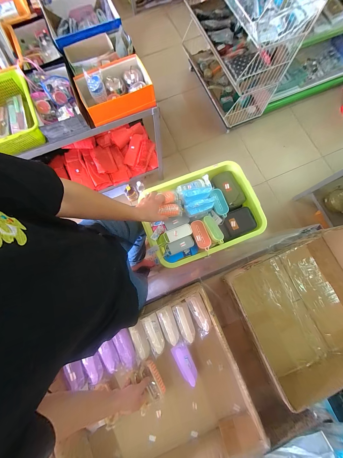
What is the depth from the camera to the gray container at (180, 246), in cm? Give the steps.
Edges: (167, 250), (194, 241)
Physical size across the line of sight: about 11.8 cm
Size in the image = sqrt((194 - 167)^2 + (250 - 241)^2) = 28 px
Focal length: about 180 px
Depth = focal length * physical size / size in the image = 180 * 11.8 / 28 = 75.9 cm
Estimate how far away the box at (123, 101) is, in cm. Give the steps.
Edges: (83, 103), (150, 77)
Physical size across the line of sight: about 34.7 cm
Size in the image = sqrt((150 - 83)^2 + (103 - 77)^2) = 72 px
Depth = focal length * physical size / size in the image = 180 * 34.7 / 72 = 86.8 cm
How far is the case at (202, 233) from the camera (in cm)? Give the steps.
Edges: (194, 220), (207, 251)
Physical size across the line of sight: about 14.2 cm
Size in the image = sqrt((207 - 194)^2 + (251 - 220)^2) = 34 px
Depth = focal length * physical size / size in the image = 180 * 14.2 / 34 = 75.2 cm
